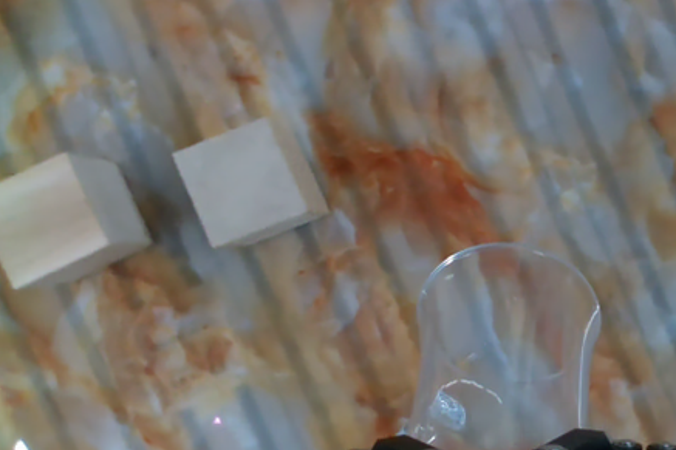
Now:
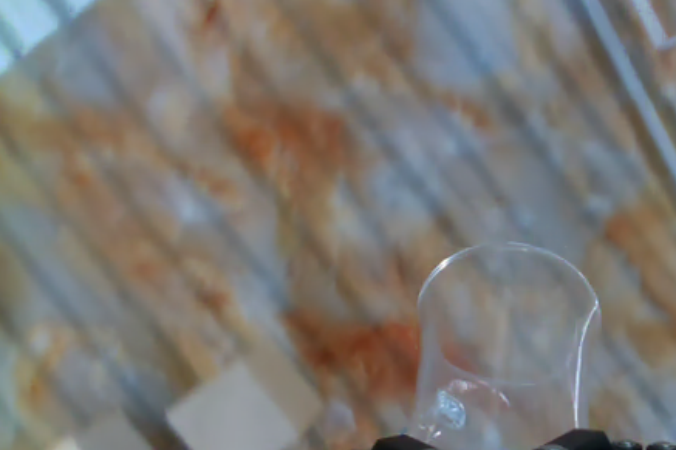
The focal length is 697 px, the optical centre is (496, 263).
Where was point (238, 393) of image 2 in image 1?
[258, 157]
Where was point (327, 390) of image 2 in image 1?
[337, 203]
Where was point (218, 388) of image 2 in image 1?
[239, 148]
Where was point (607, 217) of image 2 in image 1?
[656, 100]
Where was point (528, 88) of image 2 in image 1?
out of view
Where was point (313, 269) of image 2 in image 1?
[354, 78]
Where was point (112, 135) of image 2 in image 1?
out of view
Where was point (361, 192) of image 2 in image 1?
[422, 13]
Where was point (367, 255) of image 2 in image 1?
[412, 78]
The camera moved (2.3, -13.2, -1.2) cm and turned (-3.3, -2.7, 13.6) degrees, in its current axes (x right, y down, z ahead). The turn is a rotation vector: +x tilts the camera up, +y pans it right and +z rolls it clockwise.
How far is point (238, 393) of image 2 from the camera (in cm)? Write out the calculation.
Same point in image 1: (258, 157)
Lens distortion: small
Without the rotation = (258, 157) rotated by (3.3, 2.7, -13.6) degrees = (269, 173)
Disparity in y = 173 - 393 = -220 px
Pixels from centre = 173 - 263 = -90 px
Depth = (focal length * move down - pixels from centre * move ahead) / disparity = (697 * (-13.2) - (-90) * (-1.2)) / (-220) = (-9200.4 - 108) / (-220) = -9308.4 / (-220) = 42.3 cm
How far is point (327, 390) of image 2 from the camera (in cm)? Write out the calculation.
Same point in image 1: (337, 203)
Lens distortion: small
Without the rotation = (337, 203) rotated by (3.3, 2.7, -13.6) degrees = (356, 199)
Disparity in y = 199 - 390 = -191 px
Pixels from centre = 199 - 263 = -64 px
Depth = (focal length * move down - pixels from centre * move ahead) / disparity = (697 * (-13.2) - (-64) * (-1.2)) / (-191) = (-9200.4 - 76.8) / (-191) = -9277.2 / (-191) = 48.6 cm
